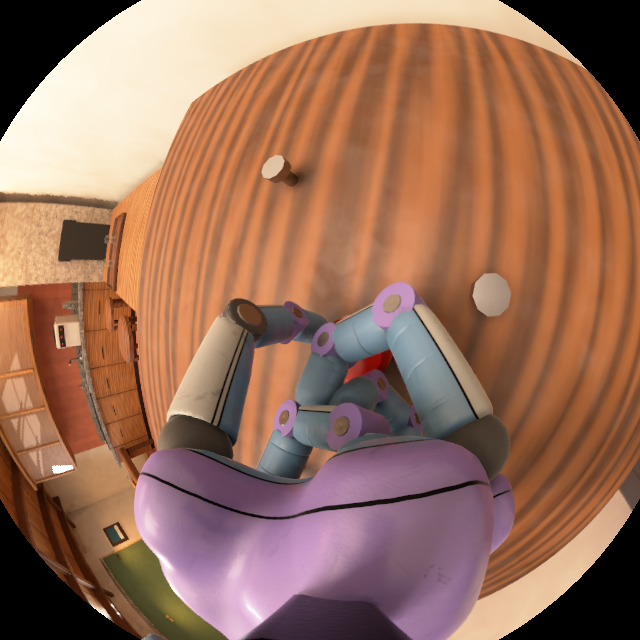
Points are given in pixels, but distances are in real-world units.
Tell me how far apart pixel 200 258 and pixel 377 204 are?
0.774 feet

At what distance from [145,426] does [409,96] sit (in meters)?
4.648

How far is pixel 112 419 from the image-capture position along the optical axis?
2144 mm

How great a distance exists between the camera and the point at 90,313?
5.805ft

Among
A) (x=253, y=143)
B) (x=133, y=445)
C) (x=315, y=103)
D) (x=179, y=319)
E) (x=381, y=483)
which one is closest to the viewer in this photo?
(x=381, y=483)

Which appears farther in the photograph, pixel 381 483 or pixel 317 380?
pixel 317 380

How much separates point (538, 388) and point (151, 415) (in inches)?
30.13

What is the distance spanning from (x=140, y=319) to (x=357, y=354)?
54.1 cm

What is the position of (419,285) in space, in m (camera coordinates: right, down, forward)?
(0.073, -0.025, 0.150)

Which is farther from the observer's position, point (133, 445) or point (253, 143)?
point (133, 445)

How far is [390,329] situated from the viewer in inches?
3.19

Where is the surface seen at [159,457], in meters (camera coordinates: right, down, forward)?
(-0.036, 0.031, 0.033)

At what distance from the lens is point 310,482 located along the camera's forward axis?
0.113ft

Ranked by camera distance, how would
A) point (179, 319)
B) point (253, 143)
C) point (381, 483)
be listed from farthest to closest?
point (179, 319) → point (253, 143) → point (381, 483)

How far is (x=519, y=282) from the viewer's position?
0.113 m

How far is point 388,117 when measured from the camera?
139 mm

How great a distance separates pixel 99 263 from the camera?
60.91 inches

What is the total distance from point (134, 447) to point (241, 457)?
4373 mm

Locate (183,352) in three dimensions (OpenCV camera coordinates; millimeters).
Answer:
(-218, 52, 304)

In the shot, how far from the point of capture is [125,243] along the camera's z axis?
1.051 metres

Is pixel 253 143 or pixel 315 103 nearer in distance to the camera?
pixel 315 103

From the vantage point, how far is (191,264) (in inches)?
10.87

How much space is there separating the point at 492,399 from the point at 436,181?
17.6 centimetres
